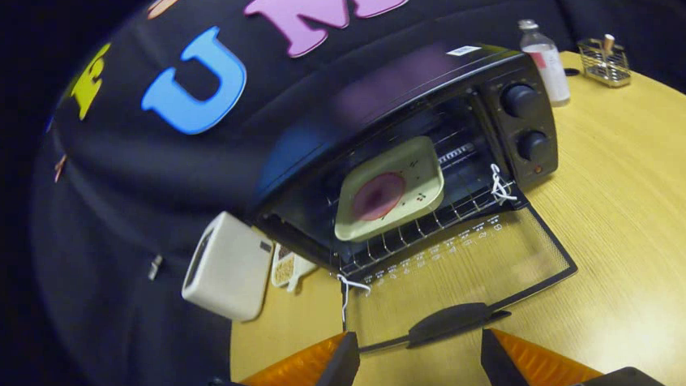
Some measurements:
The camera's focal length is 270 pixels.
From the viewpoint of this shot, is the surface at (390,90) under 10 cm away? No
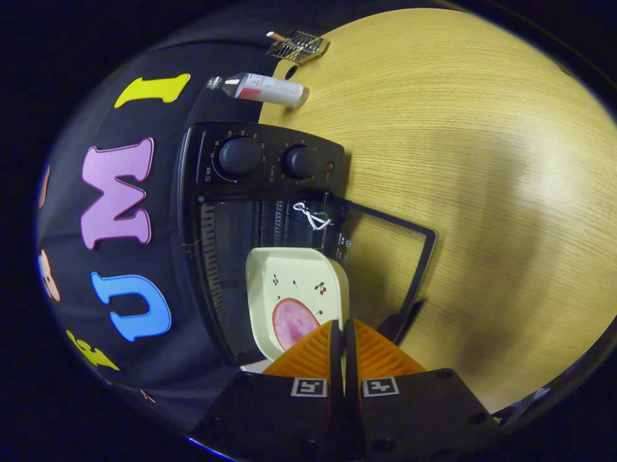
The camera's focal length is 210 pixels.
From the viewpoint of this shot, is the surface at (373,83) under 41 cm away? Yes
